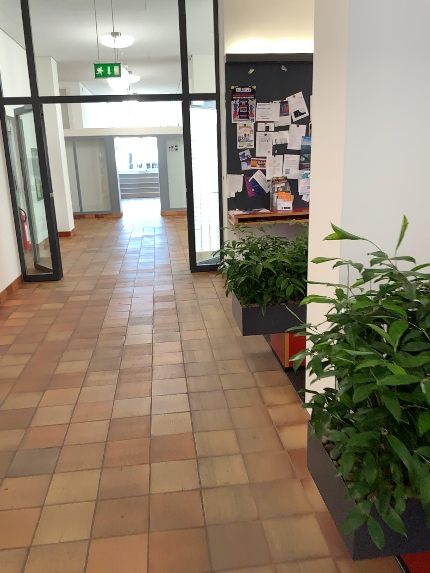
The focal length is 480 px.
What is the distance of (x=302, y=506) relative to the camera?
223 centimetres

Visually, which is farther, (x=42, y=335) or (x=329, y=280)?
(x=42, y=335)

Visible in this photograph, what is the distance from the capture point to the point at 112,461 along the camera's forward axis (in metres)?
2.59

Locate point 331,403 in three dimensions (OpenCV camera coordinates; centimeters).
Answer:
(42, 44, 170)

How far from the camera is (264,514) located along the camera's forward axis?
218 cm

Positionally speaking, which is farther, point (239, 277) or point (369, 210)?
point (239, 277)

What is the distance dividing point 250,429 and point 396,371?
1.66 meters

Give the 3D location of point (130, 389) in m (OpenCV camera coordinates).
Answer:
(-0.60, 0.77, 3.39)

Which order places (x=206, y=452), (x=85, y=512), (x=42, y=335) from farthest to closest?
(x=42, y=335) > (x=206, y=452) > (x=85, y=512)

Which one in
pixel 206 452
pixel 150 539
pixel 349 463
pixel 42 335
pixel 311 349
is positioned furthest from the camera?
pixel 42 335

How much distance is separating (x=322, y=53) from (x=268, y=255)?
1381 mm

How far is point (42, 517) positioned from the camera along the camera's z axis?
7.25ft

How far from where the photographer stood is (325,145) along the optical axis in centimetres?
241

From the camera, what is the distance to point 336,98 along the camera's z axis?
231cm

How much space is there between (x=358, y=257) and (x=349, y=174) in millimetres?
448

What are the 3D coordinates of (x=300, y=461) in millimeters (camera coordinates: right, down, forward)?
(463, 973, 2578)

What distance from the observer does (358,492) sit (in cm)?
150

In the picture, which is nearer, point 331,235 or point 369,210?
point 331,235

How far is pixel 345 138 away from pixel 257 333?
168 centimetres

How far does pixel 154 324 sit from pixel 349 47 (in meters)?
3.15

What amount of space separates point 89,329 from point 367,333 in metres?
3.45

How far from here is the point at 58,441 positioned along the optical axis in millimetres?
2795

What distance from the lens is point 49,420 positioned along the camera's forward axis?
302 cm
